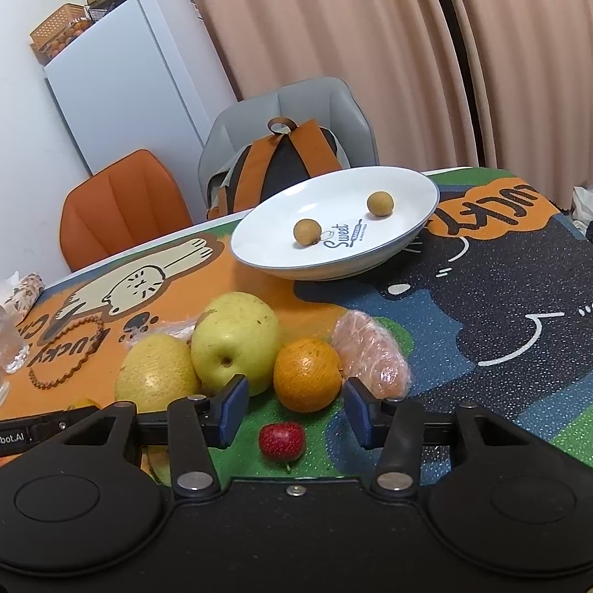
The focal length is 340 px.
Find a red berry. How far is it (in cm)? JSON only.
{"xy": [282, 441], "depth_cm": 16.1}
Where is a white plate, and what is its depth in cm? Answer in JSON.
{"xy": [400, 183], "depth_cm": 33.2}
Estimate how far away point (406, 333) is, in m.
0.215
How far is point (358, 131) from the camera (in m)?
0.659
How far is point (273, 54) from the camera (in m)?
1.162
